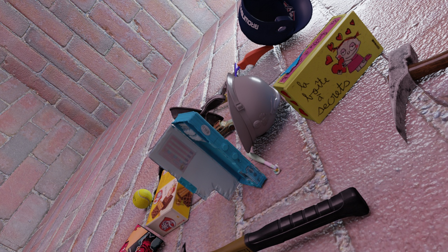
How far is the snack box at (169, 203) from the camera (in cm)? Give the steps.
Opposite edges: (176, 179), (159, 234)
Physical size ~ 16.9 cm
Apparent size = sqrt((176 - 159)**2 + (234 - 179)**2) = 58 px
Focal length ~ 320 px
Distance from the camera = focal length * physical size / apparent size = 320 * 16.9 / 58 = 93.2 cm
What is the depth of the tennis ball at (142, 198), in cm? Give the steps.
Opposite edges: (142, 188), (142, 208)
Physical size ~ 6.9 cm
Apparent size = 208 - 188 = 20 px
Distance from the camera = focal length * physical size / apparent size = 320 * 6.9 / 20 = 110.4 cm
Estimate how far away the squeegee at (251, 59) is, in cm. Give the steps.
Opposite edges: (236, 76), (271, 45)
Physical size ~ 18.5 cm
Apparent size = sqrt((271 - 236)**2 + (76 - 45)**2) = 47 px
Distance from the camera = focal length * physical size / apparent size = 320 * 18.5 / 47 = 126.0 cm
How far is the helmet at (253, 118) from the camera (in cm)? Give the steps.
Opposite edges: (241, 75), (249, 152)
Physical size ~ 19.9 cm
Apparent size = sqrt((249 - 241)**2 + (152 - 75)**2) = 77 px
Distance from the camera = focal length * physical size / apparent size = 320 * 19.9 / 77 = 82.7 cm
